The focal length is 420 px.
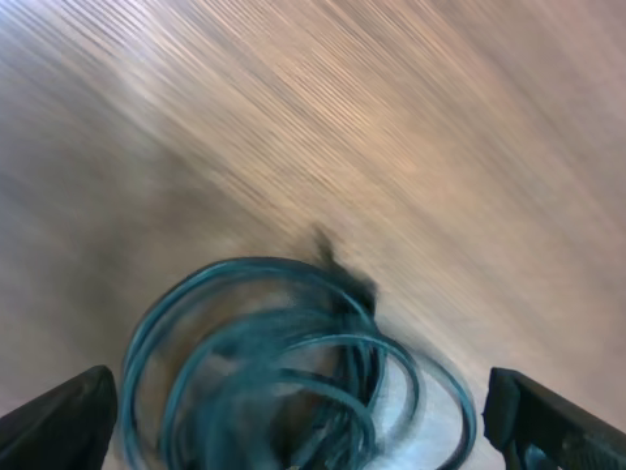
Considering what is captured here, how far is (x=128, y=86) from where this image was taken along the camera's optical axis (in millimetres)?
184

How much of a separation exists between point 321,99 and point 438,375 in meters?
0.160

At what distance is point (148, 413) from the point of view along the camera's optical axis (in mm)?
185

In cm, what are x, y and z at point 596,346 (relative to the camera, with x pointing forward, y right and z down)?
(27.0, 18.1, 7.1)

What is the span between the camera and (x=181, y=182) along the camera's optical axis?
0.191 m

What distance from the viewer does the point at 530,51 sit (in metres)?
0.255

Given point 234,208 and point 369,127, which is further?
point 369,127

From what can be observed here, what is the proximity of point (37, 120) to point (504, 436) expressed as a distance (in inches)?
7.77

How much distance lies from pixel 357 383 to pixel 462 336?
6.7 cm

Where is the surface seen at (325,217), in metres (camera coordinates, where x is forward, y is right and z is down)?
(0.212, 0.006, -0.009)

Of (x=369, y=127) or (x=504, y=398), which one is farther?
(x=369, y=127)

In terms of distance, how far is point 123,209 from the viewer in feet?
0.599

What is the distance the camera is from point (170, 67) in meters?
0.189

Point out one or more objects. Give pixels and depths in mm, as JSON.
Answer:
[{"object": "table", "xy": [442, 118], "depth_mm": 235}]

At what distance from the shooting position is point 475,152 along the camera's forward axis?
0.242 metres

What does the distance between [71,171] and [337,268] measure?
0.128 m

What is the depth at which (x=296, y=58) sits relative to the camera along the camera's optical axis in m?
0.208

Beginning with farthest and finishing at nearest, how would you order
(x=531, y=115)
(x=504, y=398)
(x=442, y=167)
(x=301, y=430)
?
(x=531, y=115)
(x=442, y=167)
(x=301, y=430)
(x=504, y=398)
